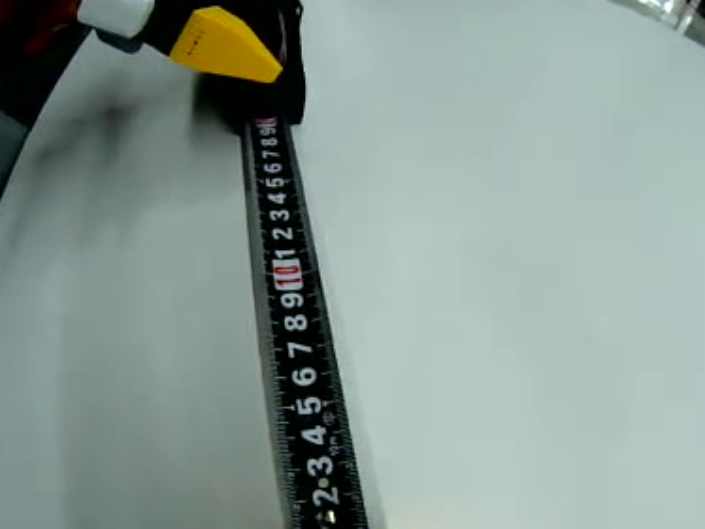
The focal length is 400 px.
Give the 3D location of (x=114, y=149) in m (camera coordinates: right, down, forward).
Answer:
(-0.144, -0.078, 0.210)

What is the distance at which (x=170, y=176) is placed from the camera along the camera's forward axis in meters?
0.194

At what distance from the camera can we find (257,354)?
0.145 meters

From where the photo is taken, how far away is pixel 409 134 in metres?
0.207

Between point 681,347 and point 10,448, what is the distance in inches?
13.09

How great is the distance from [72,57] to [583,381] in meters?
0.506

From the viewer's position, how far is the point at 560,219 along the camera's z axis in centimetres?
18.2

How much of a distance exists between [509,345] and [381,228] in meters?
0.073

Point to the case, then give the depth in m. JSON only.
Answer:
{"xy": [259, 12], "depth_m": 0.165}

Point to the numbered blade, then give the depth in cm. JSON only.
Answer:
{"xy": [293, 332], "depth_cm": 12.9}

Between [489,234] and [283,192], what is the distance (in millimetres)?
92

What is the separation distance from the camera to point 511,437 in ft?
0.429

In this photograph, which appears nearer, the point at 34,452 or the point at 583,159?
the point at 34,452

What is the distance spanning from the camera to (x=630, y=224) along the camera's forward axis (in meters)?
0.185

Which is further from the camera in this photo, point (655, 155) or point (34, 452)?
point (655, 155)

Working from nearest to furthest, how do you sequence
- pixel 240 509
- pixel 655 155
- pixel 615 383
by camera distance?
1. pixel 240 509
2. pixel 615 383
3. pixel 655 155

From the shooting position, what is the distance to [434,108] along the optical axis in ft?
0.720

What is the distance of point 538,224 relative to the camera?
0.589ft

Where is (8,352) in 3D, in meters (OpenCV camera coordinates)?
(-0.173, 0.034, 0.143)
